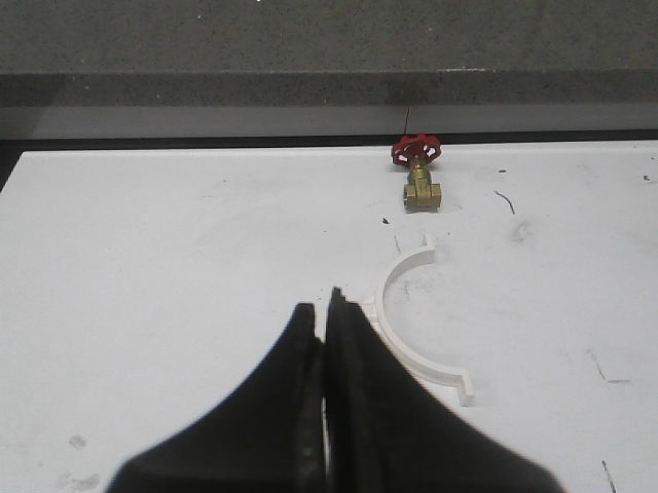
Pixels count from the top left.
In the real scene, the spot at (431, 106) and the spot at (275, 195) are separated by 19 cm, point to point.
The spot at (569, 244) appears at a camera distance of 47 cm.
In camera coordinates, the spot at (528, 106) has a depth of 53 cm.
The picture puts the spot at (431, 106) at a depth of 53 cm.
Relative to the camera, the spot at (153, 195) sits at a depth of 51 cm.
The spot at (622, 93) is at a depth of 51 cm.
